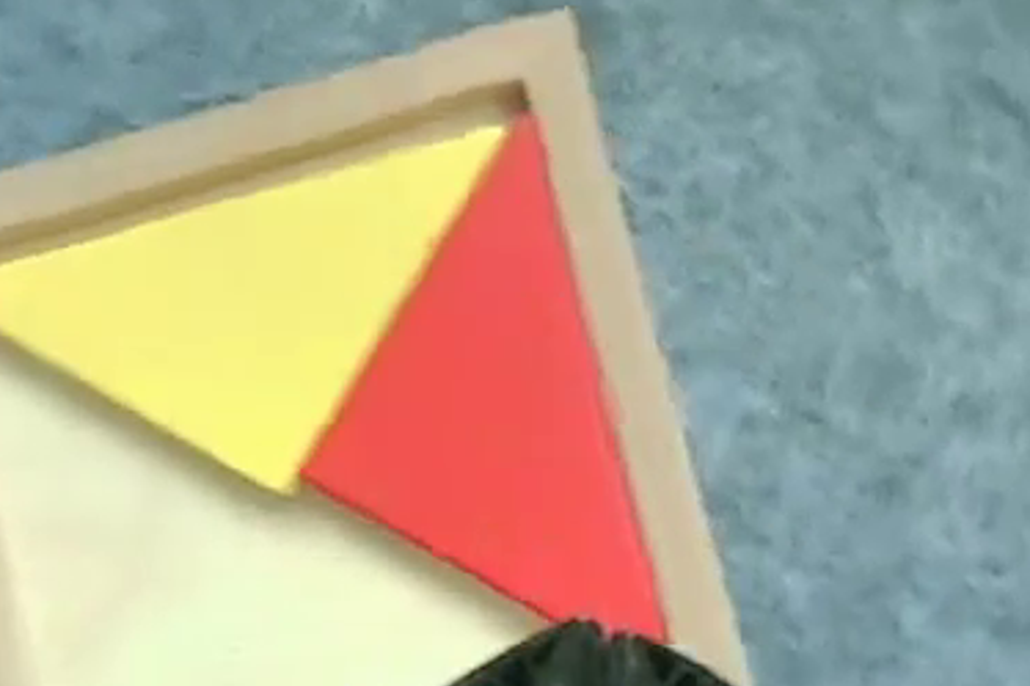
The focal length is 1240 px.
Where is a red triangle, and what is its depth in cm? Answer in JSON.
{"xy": [472, 436], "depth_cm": 19.2}
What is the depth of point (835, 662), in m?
0.196
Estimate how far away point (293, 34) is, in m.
0.208
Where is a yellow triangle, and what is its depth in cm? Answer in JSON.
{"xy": [227, 315], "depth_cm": 19.5}
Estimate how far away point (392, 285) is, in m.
0.195
